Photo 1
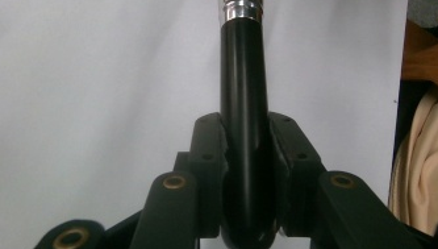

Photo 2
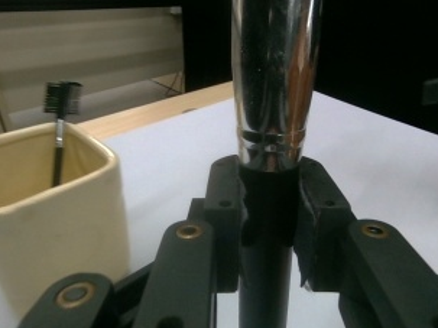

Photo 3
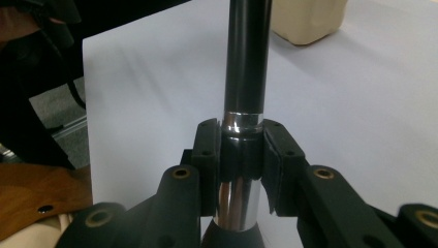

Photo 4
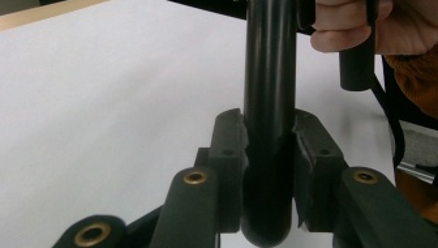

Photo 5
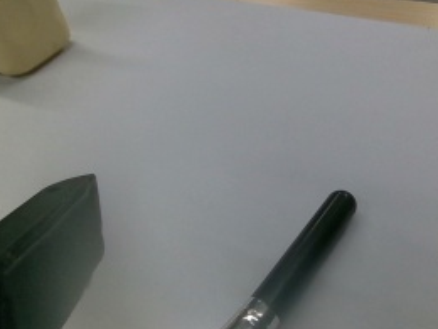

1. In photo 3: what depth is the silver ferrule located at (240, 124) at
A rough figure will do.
about 0.08 m
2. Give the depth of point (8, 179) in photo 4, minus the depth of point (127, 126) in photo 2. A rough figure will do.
-0.30 m
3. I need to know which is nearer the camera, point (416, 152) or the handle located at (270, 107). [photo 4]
the handle located at (270, 107)
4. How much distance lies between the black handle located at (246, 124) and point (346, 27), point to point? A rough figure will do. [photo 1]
about 0.19 m
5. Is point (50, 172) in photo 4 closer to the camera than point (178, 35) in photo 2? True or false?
true
